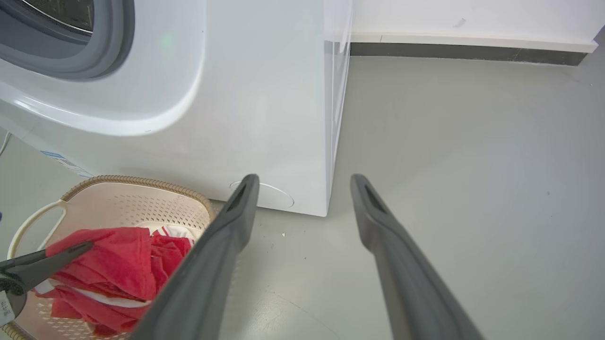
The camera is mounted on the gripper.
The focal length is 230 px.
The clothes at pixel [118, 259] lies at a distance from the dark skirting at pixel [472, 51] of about 97cm.
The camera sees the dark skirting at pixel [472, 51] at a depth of 68cm.
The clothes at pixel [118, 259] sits 31cm from the camera.
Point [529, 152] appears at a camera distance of 50cm.
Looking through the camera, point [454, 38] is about 66cm away.
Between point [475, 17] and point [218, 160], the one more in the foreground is point [218, 160].
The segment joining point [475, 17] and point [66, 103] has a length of 92cm.
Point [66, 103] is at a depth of 32cm.
